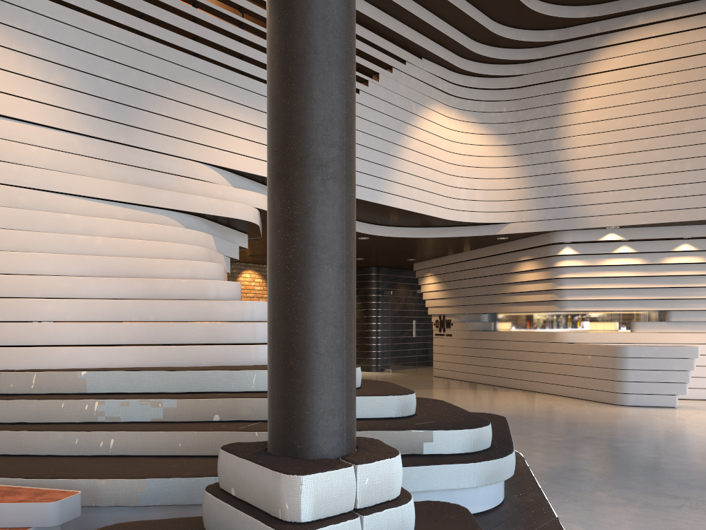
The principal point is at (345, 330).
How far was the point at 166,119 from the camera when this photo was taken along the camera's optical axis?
19.2 feet

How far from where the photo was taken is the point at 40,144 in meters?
5.01

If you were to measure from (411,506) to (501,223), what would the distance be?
8221mm

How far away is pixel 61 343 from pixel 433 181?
6.32 m

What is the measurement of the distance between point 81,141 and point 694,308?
9.08 m

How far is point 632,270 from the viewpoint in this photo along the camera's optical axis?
9685 mm

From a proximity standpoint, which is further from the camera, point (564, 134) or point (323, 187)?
point (564, 134)

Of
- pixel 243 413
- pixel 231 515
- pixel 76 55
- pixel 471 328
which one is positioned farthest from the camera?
pixel 471 328

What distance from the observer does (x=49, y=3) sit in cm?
504

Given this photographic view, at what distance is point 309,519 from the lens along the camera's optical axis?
2159 mm

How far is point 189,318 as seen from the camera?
16.2 feet

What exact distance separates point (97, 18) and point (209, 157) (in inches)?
60.3

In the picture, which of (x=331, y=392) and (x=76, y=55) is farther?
(x=76, y=55)

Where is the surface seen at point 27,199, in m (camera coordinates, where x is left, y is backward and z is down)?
(2.57, -4.90, -1.06)

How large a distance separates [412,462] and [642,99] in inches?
304

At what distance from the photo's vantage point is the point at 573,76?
9.37m

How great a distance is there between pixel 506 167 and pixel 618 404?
4.12 meters

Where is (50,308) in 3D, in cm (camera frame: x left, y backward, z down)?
(224, -461, -17)

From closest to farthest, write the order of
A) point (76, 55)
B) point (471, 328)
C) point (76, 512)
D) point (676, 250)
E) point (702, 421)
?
point (76, 512), point (76, 55), point (702, 421), point (676, 250), point (471, 328)

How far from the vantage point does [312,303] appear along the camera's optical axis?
7.87 feet

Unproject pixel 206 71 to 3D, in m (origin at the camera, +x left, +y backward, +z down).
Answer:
(1.42, -6.20, -2.64)

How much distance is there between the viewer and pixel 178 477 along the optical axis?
3.48 meters

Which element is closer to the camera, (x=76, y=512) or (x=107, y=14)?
(x=76, y=512)
